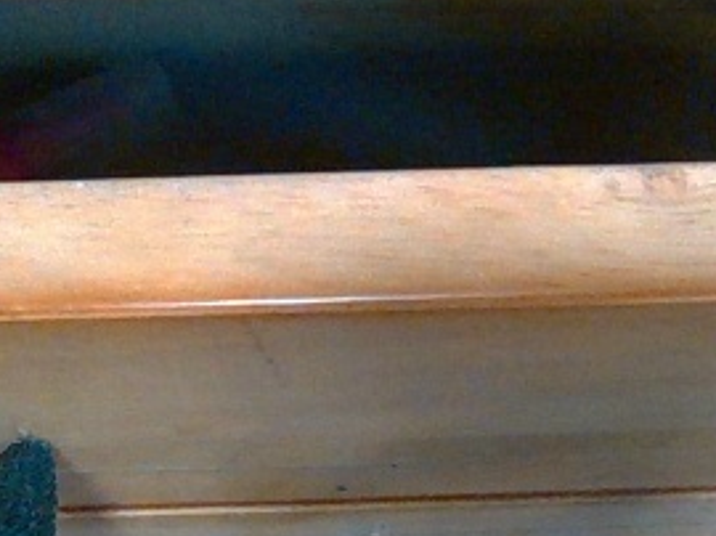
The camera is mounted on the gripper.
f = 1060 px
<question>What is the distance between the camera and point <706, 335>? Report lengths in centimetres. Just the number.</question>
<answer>8.3</answer>
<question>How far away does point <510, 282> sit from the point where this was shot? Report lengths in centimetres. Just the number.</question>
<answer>7.9</answer>
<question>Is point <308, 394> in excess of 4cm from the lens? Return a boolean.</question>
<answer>true</answer>
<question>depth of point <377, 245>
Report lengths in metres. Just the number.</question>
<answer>0.080</answer>
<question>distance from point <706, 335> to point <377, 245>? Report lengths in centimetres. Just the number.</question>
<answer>2.7</answer>
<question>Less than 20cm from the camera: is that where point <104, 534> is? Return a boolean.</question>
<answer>true</answer>
